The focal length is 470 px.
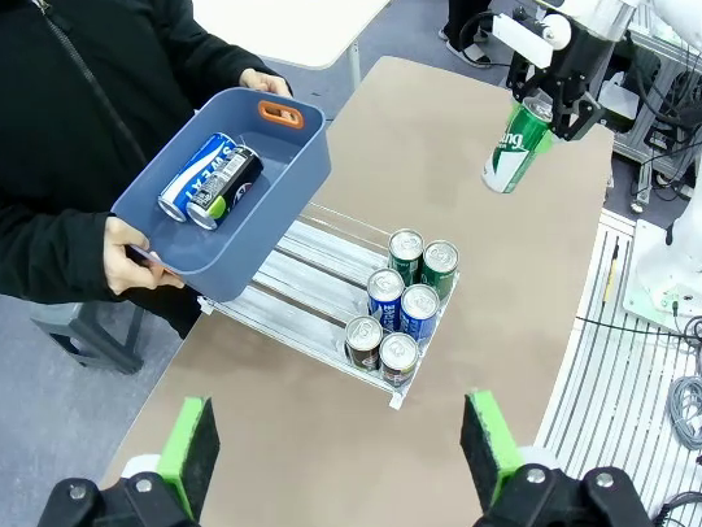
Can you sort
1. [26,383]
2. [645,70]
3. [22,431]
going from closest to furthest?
[22,431]
[26,383]
[645,70]

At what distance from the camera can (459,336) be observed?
2.448ft

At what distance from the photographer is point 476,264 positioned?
80.5cm

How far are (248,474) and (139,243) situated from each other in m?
0.388

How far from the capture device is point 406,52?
244.4 centimetres

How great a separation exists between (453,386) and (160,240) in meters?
0.492

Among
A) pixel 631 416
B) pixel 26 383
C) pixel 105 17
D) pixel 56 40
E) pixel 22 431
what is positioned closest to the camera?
pixel 56 40

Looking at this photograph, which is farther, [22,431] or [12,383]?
[12,383]

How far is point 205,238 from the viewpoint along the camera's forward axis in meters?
0.612

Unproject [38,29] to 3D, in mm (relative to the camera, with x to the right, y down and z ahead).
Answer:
(-404, -303, 452)

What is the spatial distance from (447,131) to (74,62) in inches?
28.56

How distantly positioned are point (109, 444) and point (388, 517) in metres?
1.362

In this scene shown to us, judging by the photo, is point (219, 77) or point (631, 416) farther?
point (631, 416)

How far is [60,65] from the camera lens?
1.626ft

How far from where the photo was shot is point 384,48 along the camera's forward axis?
2.474 meters

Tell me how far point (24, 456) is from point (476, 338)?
1.857 metres

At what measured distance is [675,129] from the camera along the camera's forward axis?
173.3 centimetres

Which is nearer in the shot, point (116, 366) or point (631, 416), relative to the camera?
point (631, 416)

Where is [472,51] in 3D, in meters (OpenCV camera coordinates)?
(0.684, -1.177, 2.353)

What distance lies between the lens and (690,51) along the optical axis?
1.261 metres

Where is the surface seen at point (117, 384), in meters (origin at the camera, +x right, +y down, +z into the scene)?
(-0.920, 0.483, 1.641)

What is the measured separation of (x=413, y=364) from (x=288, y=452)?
24.7 centimetres

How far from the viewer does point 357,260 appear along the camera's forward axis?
81.6 centimetres
